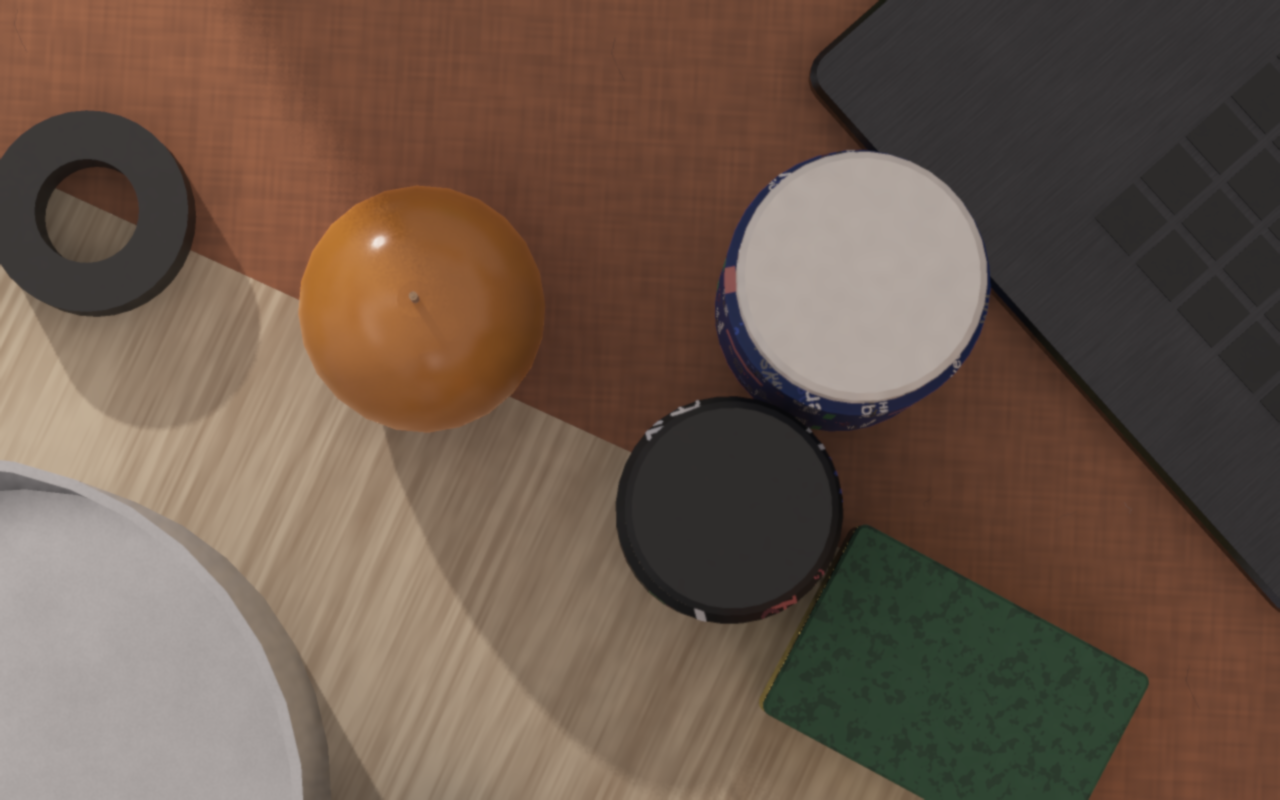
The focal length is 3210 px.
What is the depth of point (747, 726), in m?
0.994
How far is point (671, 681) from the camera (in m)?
0.995
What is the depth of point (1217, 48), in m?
0.996
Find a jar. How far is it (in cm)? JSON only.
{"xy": [729, 510], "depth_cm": 89.9}
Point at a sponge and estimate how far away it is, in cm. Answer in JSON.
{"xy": [948, 682], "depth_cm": 96.0}
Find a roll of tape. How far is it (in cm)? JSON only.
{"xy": [149, 241], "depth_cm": 98.3}
